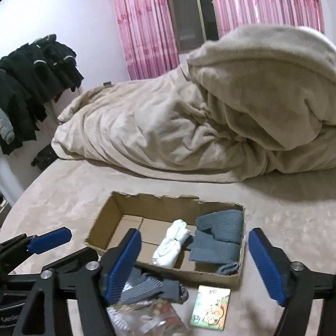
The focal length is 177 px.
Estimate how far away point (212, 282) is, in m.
0.223
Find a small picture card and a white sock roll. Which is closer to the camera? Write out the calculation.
Small picture card: pixel (210, 308), depth ≈ 19.6 cm
White sock roll: pixel (173, 246), depth ≈ 26.7 cm
Comparison: 19.6 < 26.7
Closer to the camera: small picture card
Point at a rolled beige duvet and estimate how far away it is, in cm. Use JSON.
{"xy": [226, 109], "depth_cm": 34.0}
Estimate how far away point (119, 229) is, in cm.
33.3
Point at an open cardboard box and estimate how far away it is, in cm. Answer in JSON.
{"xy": [103, 221], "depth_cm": 29.6}
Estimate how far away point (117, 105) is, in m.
0.558
